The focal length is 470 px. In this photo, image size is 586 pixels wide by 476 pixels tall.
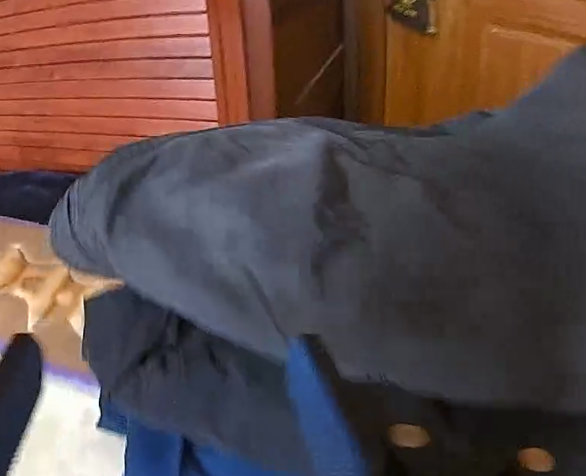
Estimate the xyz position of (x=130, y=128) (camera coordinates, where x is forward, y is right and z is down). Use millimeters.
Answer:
(535, -194, -134)

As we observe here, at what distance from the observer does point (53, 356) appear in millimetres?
349

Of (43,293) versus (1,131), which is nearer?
(43,293)

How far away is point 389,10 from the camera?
0.796 meters

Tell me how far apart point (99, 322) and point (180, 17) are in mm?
342

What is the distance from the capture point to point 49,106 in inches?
21.65

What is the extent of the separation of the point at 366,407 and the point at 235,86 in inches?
16.48

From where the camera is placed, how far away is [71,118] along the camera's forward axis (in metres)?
0.550

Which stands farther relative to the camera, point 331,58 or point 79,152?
point 331,58

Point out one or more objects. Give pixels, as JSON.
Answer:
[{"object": "dark navy garment", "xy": [391, 249]}]

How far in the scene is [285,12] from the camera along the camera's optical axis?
17.57 inches

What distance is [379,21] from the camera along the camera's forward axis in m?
0.809

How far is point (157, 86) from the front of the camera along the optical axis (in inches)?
19.49

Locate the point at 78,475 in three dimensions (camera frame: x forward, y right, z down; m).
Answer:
(0.274, -0.139, 0.170)

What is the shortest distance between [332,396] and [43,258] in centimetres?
41.9

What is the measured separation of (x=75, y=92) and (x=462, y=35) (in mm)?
685

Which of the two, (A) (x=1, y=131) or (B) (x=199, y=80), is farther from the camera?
(A) (x=1, y=131)

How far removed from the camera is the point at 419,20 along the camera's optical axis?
2.599 feet
